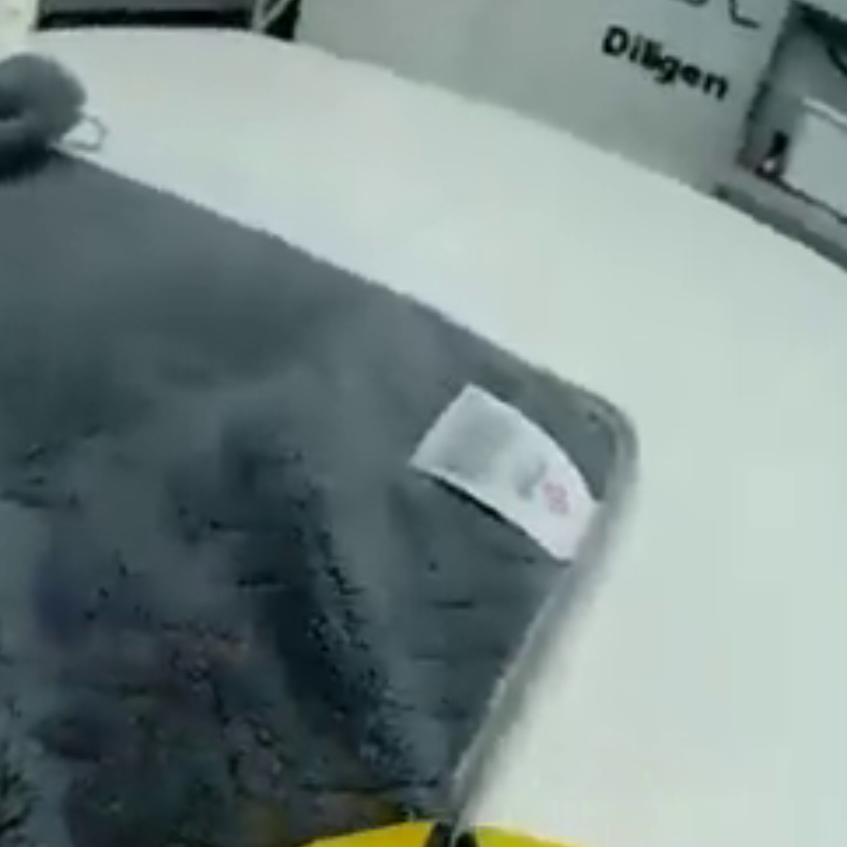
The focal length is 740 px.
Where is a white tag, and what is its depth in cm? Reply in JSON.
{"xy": [481, 449], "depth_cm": 19.6}
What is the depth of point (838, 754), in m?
0.163
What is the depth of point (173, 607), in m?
0.132
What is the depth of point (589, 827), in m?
0.131
